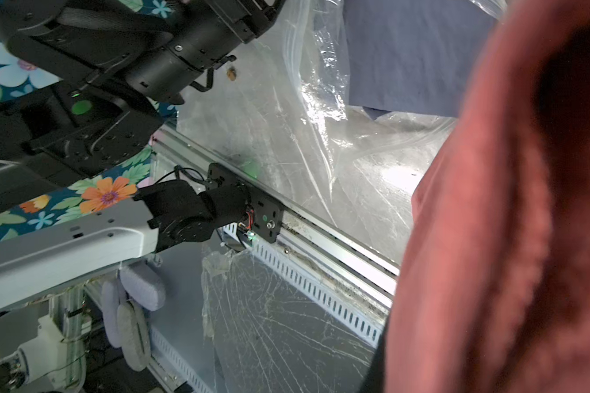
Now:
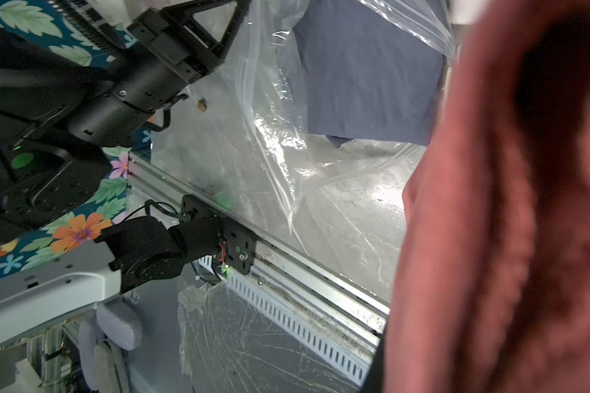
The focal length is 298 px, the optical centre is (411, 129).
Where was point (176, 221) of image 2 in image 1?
[202, 187]
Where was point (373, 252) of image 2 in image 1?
[404, 226]
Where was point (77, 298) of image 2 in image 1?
[118, 252]
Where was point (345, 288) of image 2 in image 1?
[373, 260]
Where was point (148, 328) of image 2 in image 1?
[171, 290]
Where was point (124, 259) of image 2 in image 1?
[162, 218]
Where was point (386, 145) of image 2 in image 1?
[424, 120]
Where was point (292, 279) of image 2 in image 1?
[319, 249]
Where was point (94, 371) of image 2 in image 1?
[117, 329]
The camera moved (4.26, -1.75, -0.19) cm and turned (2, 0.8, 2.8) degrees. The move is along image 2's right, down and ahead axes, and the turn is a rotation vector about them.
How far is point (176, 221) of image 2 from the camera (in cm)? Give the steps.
In image 1: (202, 187)
Lens distortion: small, but non-square pixels can throw off triangulation
Depth by eye: about 58.8 cm
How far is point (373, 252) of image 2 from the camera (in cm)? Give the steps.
In image 1: (404, 226)
Lens distortion: small, but non-square pixels can throw off triangulation
Depth by eye: about 40.1 cm
